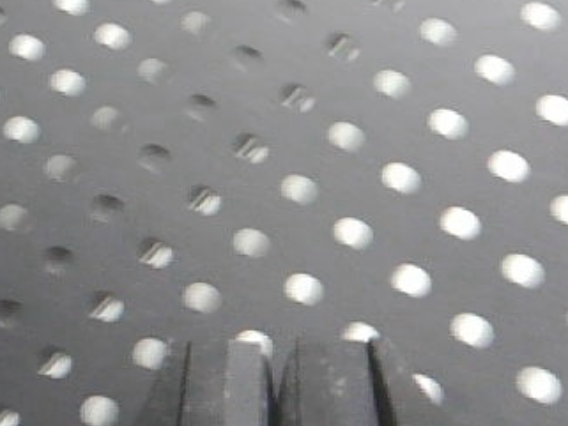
> Looking at this photo, is the point at column 492, row 147 or the point at column 372, row 418 farther from where the picture was taken?
the point at column 492, row 147
> Looking at this photo, is the point at column 455, row 387 or the point at column 89, row 15 farther from where the picture was taken?
the point at column 89, row 15
> Range to the point at column 547, row 175?
18.5 centimetres
> I'd like to know the distance between the point at column 547, row 175 and the point at column 89, row 15.
11.4 centimetres
> Quick one: depth of the point at column 335, row 266?
18.7 centimetres
> Depth of the point at column 101, row 395 from the viewer?
19.6 centimetres
